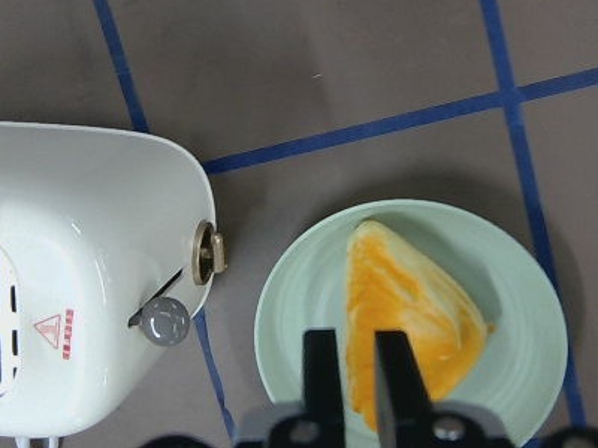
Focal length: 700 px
tool tip to the bread wedge ... 270 millimeters
fingertips to the small round grey button along approach axis ... 166 millimeters
the small round grey button L/R ... left
